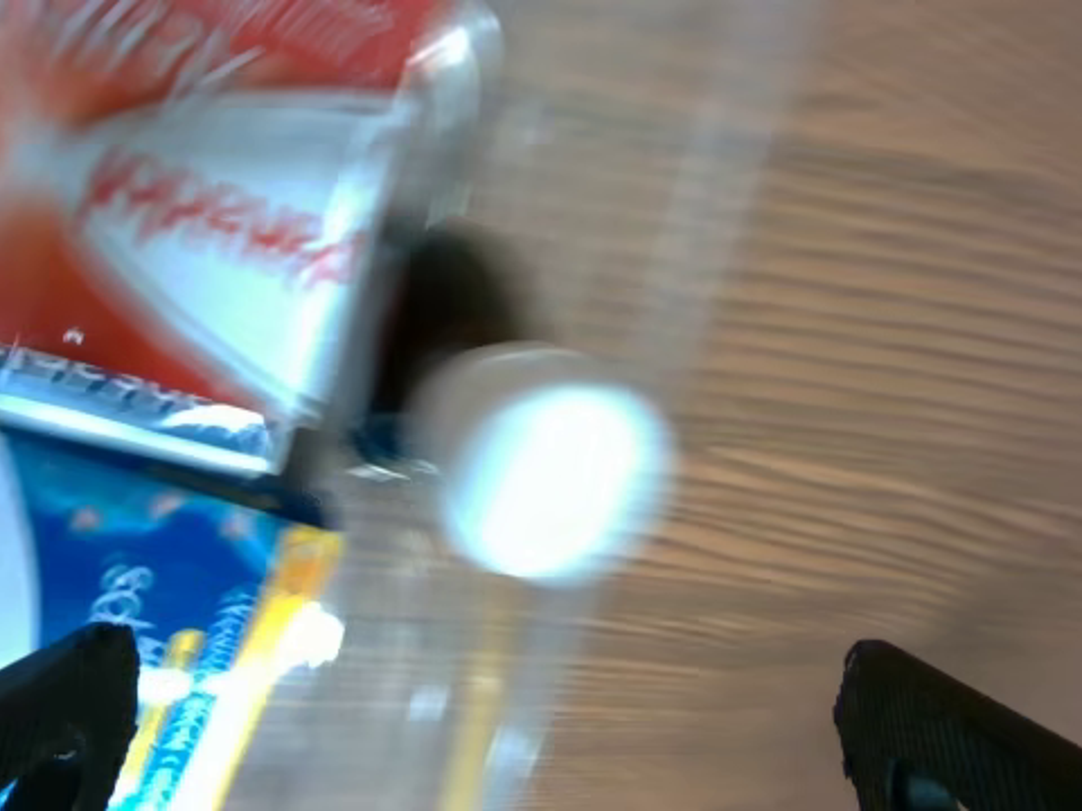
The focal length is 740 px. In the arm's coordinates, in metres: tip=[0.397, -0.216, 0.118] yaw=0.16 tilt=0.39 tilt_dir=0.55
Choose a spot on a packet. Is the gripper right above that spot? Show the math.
Packet: at (84, 541)
Going straight down, the gripper lands at: (327, 397)
Gap right in the picture ≈ -0.060 m
Gap up in the picture ≈ -0.018 m
Picture right, in the arm's axes = (cos(yaw), sin(yaw)) = (cos(0.16), sin(0.16)) = (0.987, 0.159)
Picture up, in the arm's axes = (-sin(yaw), cos(yaw)) = (-0.159, 0.987)
Move = gap right * picture right + gap up * picture up = -0.060 * (0.987, 0.159) + (-0.018) * (-0.159, 0.987) = (-0.056, -0.027) m
Target = tip + move = (0.397, -0.216) + (-0.056, -0.027) = (0.341, -0.243) m
Distance to move = sqrt((-0.056)^2 + (-0.027)^2) = 0.062 m
Lined up (within 0.02 m)? 0.062 >= 0.02, so no
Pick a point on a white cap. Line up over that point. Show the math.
White cap: at (544, 440)
Going straight down, the gripper lands at: (327, 397)
Gap right in the picture ≈ 0.012 m
Gap up in the picture ≈ 0.026 m (as if seen from straight overhead; perspective puts the point's pixel below the landing spot)
Picture right, in the arm's axes = (cos(yaw), sin(yaw)) = (cos(0.16), sin(0.16)) = (0.987, 0.159)
Picture up, in the arm's axes = (-sin(yaw), cos(yaw)) = (-0.159, 0.987)
Move = gap right * picture right + gap up * picture up = 0.012 * (0.987, 0.159) + 0.026 * (-0.159, 0.987) = (0.008, 0.028) m
Target = tip + move = (0.397, -0.216) + (0.008, 0.028) = (0.405, -0.188) m
Distance to move = sqrt(0.008^2 + 0.028^2) = 0.029 m
Lined up to begin with (within 0.02 m)? 0.029 >= 0.02, so no
